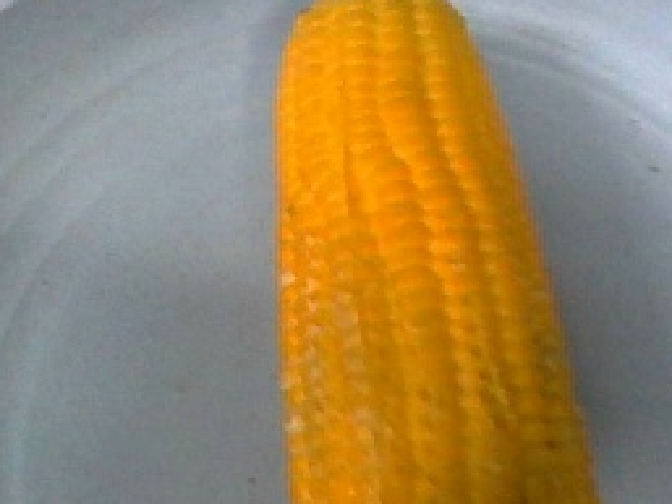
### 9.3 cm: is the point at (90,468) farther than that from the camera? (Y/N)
Y

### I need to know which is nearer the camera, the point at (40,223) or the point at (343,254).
the point at (343,254)

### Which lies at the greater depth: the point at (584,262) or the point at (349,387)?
the point at (584,262)

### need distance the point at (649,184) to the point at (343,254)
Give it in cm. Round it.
8 cm

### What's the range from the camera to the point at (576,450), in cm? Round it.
16 cm

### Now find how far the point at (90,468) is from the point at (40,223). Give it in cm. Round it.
5 cm

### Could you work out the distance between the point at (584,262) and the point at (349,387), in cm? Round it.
7 cm

